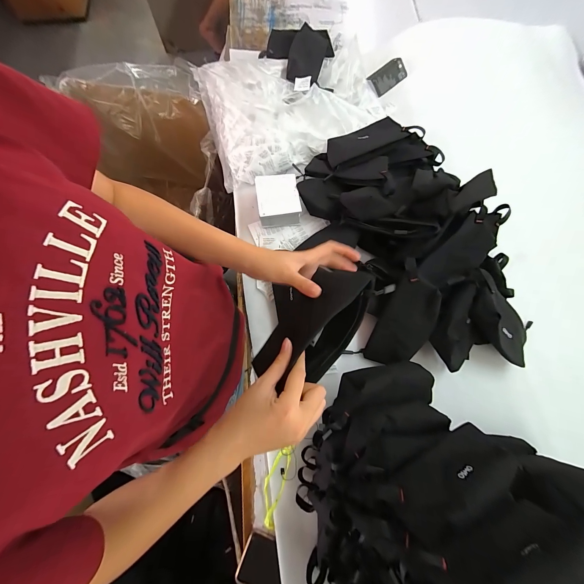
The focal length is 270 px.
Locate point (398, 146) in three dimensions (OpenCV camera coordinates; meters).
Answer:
(0.259, -0.357, 0.649)

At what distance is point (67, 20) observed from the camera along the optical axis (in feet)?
5.90

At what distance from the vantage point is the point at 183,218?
14.43 inches

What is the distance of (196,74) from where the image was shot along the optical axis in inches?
27.94

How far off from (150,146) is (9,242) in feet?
3.82

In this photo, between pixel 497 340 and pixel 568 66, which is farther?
pixel 568 66

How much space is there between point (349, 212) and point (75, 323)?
52.6cm

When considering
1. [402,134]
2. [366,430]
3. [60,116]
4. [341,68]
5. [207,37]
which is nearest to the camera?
[60,116]

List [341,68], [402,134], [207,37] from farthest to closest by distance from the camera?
[207,37]
[341,68]
[402,134]

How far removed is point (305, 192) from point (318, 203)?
3.7 cm

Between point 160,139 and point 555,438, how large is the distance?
1571 mm

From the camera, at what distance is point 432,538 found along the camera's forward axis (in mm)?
290

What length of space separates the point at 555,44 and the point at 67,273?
4.092 ft

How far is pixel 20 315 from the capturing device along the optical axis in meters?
0.17

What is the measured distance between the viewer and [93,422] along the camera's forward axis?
0.19m

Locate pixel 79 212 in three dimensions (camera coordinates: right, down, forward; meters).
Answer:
(-0.162, -0.061, 0.202)

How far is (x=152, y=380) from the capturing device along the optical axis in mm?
234

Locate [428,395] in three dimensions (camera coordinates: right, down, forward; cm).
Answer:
(23.7, 17.9, 46.2)

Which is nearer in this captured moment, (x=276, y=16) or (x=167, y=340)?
(x=167, y=340)

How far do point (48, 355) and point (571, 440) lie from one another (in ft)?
3.25

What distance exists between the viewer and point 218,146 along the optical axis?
0.69 metres

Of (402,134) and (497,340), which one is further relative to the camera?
(402,134)

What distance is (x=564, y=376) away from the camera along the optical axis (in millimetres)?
685
